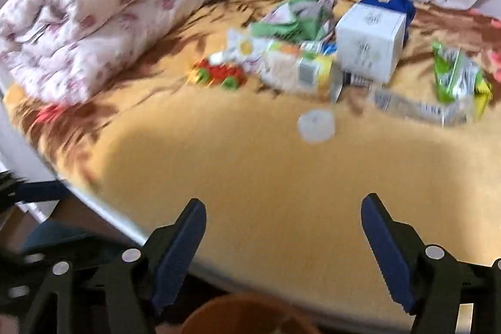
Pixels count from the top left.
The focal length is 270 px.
Operator: Pulled directly away from the camera, would the white lid seen at (316, 126) lead the way ahead of the toy car seen at (219, 74)?
a) yes
b) no
Robot: b
Operator: Facing the lens head-on, would the white box seen at (371, 41) be off to your left or right?
a) right
b) left
Robot: b
Operator: If the camera were focused on the toy car seen at (219, 74), would switching to the white lid seen at (316, 126) mean focusing nearer?
a) no
b) yes
Robot: b
Operator: Would pushing the toy car seen at (219, 74) to the left, as seen from the camera, move it toward the white lid seen at (316, 126)?
a) no
b) yes
Robot: a
Operator: Imagine a barrier running down the right edge of the frame. Which would be nearer to it sideways, the white lid seen at (316, 126) or the toy car seen at (219, 74)?
a) the white lid
b) the toy car
Robot: a
Operator: Would the white box seen at (371, 41) be right of centre in a horizontally flipped copy of this image?
a) no
b) yes
Robot: a
